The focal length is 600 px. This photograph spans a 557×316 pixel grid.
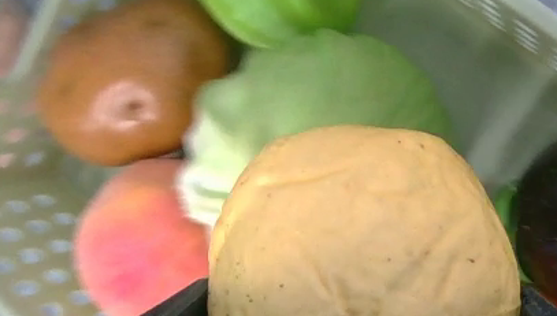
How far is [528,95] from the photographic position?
0.769ft

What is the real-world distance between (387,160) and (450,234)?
0.019 meters

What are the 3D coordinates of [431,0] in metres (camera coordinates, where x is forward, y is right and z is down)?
(0.248, 0.064, -0.066)

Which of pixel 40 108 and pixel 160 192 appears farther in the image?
pixel 40 108

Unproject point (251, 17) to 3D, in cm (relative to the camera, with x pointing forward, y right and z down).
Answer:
(23.4, -0.9, -5.2)

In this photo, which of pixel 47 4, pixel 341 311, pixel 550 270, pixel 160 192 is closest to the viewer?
pixel 341 311

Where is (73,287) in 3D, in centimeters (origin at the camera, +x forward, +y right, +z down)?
(27.1, -8.7, 5.7)

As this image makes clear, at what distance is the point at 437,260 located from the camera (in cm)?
10.5

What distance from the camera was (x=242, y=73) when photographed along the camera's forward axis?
20.2 centimetres

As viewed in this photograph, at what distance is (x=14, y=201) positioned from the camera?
0.989 feet

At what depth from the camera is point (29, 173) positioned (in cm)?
31.7

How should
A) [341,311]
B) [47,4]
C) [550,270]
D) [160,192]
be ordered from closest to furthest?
[341,311]
[550,270]
[160,192]
[47,4]

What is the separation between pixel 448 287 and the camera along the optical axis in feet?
0.339

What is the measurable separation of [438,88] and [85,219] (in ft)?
0.509

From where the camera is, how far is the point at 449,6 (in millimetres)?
244

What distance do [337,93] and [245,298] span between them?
95 millimetres

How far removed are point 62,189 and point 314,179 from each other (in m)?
0.239

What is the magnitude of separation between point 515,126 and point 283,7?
10.4 centimetres

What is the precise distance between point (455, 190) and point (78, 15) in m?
0.215

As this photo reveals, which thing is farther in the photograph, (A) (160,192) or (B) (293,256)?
(A) (160,192)

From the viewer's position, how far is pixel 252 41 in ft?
0.788

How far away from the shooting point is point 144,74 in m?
0.251

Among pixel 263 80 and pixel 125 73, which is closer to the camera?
pixel 263 80
